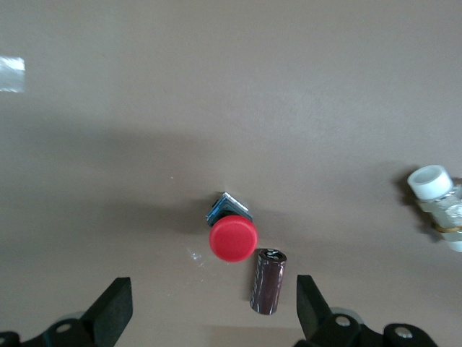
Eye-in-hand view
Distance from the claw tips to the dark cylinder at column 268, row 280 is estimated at 13.2 centimeters.
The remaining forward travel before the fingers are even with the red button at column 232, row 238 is 5.2 centimeters.
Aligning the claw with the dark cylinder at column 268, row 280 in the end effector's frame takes 4.5 centimeters to the right and 5.2 centimeters down.
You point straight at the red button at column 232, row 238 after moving 1.0 centimeters to the right and 1.0 centimeters up.
